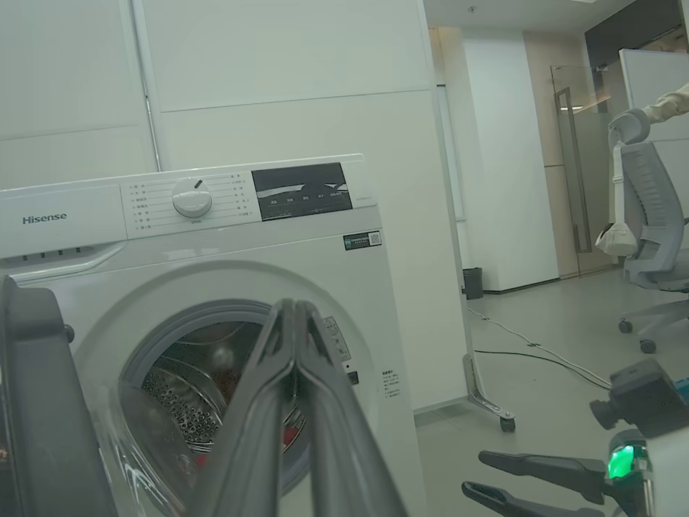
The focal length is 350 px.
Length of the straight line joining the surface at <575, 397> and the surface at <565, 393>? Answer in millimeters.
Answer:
~46 millimeters
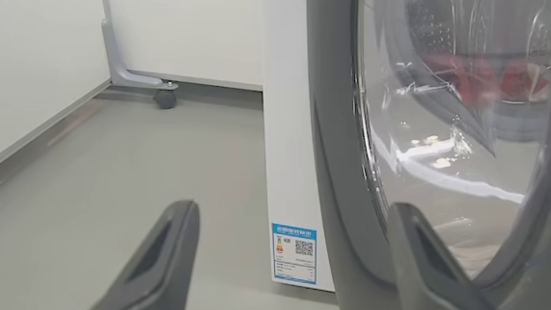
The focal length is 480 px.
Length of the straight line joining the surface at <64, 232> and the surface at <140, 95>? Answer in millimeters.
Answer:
~531 millimeters
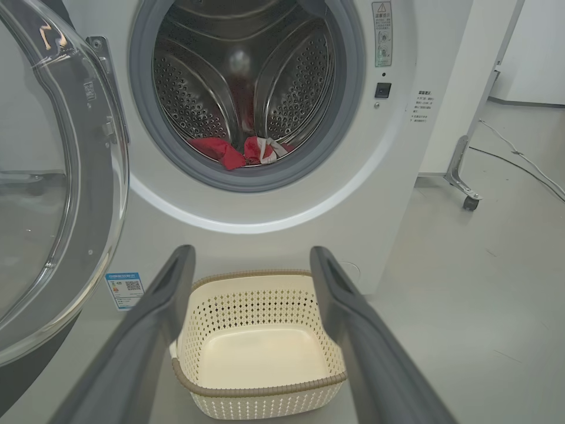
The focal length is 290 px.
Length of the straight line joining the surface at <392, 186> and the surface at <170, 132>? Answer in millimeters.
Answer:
~367 millimeters
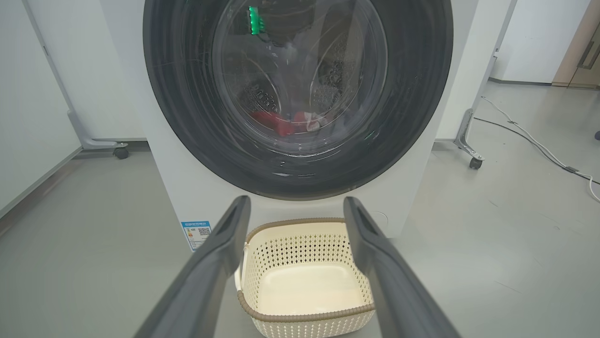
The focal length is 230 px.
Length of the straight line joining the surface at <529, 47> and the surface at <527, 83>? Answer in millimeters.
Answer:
~400 millimeters
